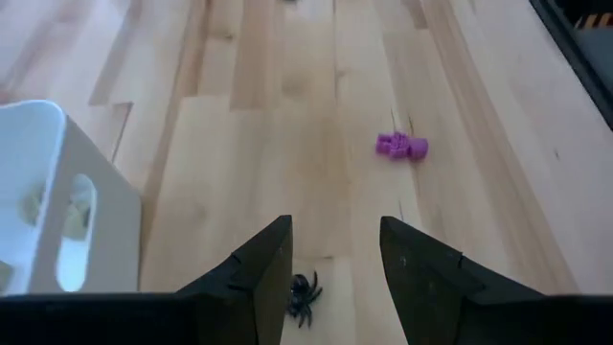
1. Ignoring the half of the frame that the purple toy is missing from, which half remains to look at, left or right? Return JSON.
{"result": "right"}
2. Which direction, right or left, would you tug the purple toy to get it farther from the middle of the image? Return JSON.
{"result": "right"}
